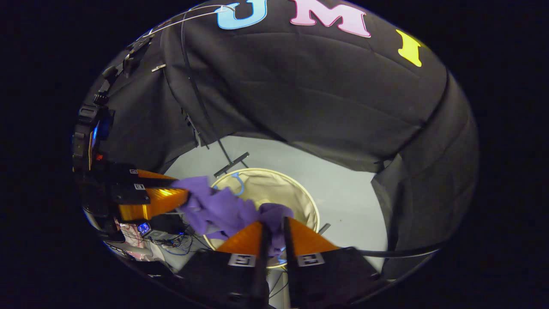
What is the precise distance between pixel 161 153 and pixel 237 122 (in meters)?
0.79

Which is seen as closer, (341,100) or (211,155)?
(341,100)

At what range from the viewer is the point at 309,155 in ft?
3.09

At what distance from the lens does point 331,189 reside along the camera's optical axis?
83.2 centimetres

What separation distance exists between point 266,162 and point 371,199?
0.83 m

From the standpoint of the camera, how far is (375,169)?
0.84 meters

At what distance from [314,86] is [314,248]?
0.68 m

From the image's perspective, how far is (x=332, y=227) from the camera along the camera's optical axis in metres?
0.72

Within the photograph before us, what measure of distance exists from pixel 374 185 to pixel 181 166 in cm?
162.0

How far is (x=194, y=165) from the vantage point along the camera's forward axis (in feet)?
3.34

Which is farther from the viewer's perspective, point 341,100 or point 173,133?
point 173,133

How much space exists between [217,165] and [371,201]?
1.18 metres

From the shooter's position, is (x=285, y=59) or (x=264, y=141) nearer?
(x=285, y=59)

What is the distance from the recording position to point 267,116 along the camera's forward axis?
76.9cm

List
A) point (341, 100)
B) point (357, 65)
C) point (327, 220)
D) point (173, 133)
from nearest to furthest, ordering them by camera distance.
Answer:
point (357, 65) → point (341, 100) → point (327, 220) → point (173, 133)

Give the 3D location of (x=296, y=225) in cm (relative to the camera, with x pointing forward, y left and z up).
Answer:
(13.3, -2.3, -8.4)

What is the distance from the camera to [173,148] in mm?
1015

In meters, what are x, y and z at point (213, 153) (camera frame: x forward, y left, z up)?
(1.036, 0.501, 0.041)

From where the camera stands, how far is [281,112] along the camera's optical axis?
0.73 m

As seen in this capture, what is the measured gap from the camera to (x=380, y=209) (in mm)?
722

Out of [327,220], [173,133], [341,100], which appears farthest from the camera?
[173,133]

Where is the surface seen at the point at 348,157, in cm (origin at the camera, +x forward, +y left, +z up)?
(84.0, -50.0, 0.1)

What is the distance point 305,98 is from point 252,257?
70.6cm
